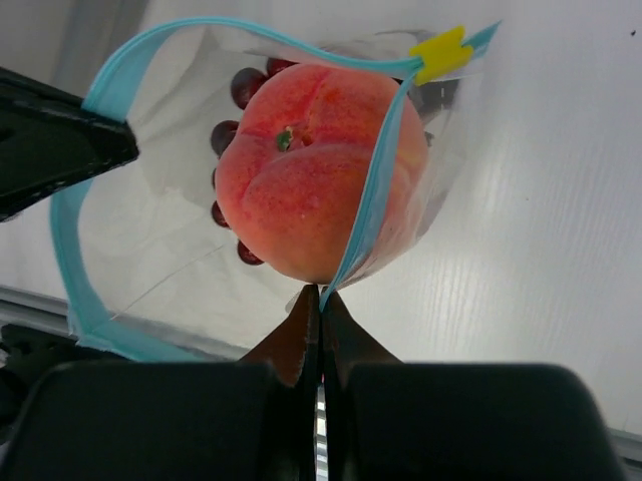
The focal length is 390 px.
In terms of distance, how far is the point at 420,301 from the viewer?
1.072 feet

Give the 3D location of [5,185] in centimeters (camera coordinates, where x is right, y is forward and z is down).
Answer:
(-10.4, 12.7, -1.9)

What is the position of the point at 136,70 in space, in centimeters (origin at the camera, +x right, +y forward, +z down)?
(-6.6, 13.7, -6.1)

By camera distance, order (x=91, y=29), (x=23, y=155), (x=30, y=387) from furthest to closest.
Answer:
(x=30, y=387) > (x=91, y=29) > (x=23, y=155)

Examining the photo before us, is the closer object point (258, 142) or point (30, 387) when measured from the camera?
point (258, 142)

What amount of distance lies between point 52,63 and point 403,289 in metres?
0.404

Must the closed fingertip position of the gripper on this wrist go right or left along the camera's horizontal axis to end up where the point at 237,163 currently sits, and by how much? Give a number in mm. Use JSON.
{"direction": "left", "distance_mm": 30}

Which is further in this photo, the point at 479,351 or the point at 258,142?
the point at 479,351

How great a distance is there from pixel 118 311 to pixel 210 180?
199mm

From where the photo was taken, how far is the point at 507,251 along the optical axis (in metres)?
0.296

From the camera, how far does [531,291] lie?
298 millimetres

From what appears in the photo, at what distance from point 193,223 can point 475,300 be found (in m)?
0.266

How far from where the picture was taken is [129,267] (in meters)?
0.416

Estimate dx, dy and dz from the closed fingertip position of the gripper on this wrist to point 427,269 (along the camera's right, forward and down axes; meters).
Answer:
(0.085, 0.169, 0.000)

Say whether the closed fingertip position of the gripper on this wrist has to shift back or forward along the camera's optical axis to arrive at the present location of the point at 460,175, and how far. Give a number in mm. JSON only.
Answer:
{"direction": "forward", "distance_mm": 144}

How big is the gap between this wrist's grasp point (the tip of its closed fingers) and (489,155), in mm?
200

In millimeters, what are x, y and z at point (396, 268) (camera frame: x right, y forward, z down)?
(59, 325, 19)

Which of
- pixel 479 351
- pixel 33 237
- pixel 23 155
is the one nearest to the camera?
pixel 23 155

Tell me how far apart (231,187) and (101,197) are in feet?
1.055

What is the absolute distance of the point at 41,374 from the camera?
17.14 inches

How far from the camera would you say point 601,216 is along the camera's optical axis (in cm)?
27.1

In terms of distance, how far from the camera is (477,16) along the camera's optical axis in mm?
265

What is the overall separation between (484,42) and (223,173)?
222 mm

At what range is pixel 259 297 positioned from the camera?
37.8 centimetres

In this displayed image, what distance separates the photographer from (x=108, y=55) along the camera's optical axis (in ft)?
1.191

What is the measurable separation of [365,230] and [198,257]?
297 millimetres

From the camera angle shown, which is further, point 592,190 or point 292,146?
point 592,190
